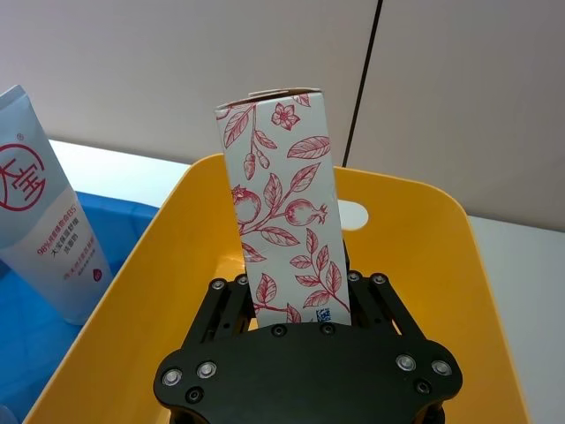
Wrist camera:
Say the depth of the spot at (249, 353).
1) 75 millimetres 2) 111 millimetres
2)
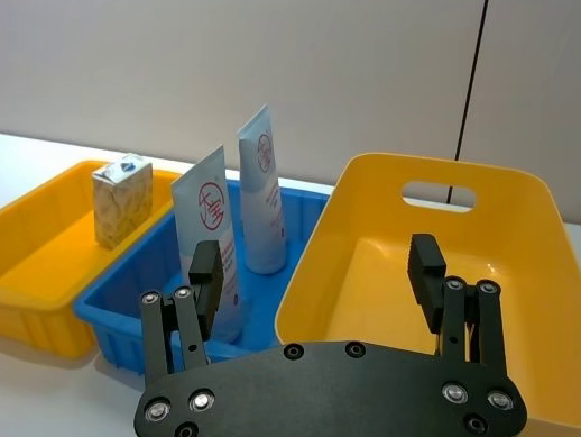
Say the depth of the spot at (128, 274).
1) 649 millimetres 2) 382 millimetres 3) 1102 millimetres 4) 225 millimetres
2)
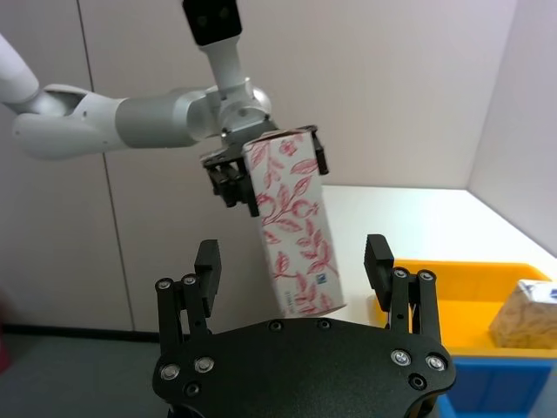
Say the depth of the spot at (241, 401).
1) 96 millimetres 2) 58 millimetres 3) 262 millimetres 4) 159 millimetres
1)
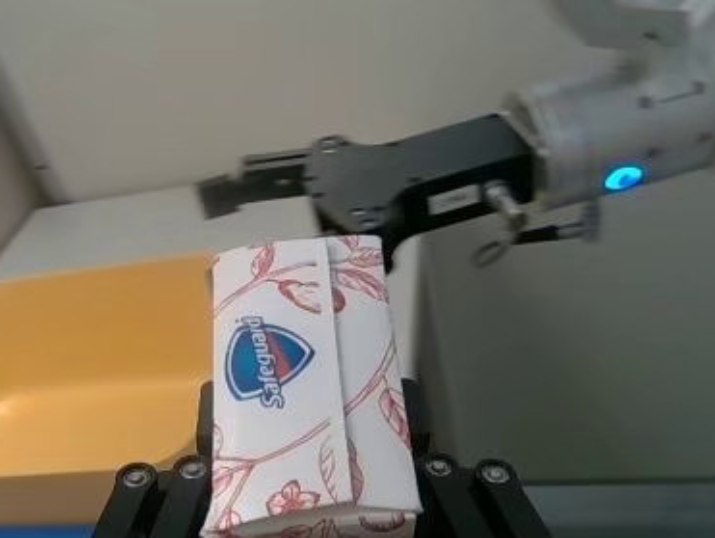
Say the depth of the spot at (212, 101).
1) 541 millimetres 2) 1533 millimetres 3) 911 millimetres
3)
